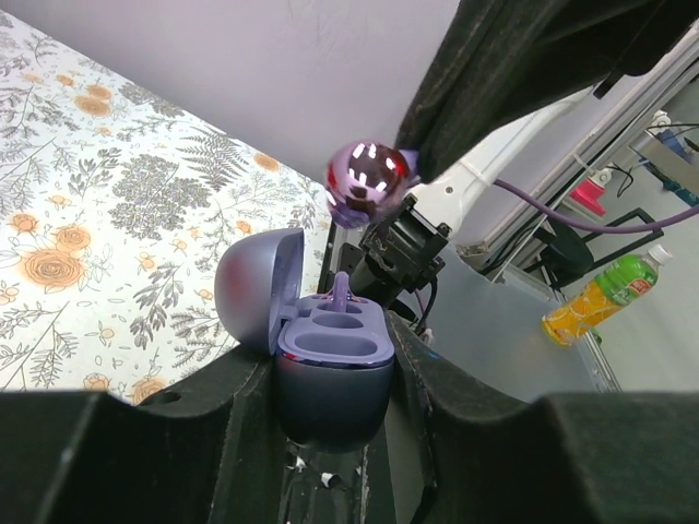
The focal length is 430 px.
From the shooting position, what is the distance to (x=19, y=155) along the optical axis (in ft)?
1.390

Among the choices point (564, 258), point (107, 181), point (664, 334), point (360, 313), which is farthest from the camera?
point (664, 334)

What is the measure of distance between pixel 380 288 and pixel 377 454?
175 mm

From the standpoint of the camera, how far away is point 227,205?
539 millimetres

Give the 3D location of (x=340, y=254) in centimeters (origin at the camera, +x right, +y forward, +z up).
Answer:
(-0.1, 57.7, 1.5)

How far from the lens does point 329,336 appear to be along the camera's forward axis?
0.099 meters

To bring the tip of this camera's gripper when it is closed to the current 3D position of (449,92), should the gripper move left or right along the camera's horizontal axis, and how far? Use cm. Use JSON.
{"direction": "right", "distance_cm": 2.5}

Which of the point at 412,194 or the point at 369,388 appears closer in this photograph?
the point at 369,388

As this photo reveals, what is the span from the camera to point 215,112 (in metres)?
0.687

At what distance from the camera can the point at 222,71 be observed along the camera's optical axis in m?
0.649

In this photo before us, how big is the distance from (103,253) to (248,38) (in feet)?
1.313

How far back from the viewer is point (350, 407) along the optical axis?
0.291ft

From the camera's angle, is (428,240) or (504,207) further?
(504,207)

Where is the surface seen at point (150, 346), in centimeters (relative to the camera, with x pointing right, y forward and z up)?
(-15.9, 35.5, -6.7)

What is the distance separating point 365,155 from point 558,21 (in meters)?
0.056

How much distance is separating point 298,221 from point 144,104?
27.7 cm

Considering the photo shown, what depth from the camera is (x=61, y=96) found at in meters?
0.521

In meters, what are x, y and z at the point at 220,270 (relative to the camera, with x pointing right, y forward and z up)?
(-0.027, 0.097, -0.001)

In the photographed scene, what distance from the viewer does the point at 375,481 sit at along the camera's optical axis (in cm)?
37.5

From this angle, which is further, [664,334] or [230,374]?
[664,334]

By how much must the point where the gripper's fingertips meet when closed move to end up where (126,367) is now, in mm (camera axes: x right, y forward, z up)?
(-167, 183, -61)

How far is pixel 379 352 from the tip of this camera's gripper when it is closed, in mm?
56

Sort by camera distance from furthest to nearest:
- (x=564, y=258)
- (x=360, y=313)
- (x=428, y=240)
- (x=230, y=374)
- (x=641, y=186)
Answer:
1. (x=641, y=186)
2. (x=564, y=258)
3. (x=428, y=240)
4. (x=360, y=313)
5. (x=230, y=374)

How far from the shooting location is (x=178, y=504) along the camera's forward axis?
53 mm

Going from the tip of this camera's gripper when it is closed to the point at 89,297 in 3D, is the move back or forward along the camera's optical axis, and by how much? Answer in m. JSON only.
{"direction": "forward", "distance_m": 0.208}

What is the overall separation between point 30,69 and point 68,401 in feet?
2.175

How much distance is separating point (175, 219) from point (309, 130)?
311mm
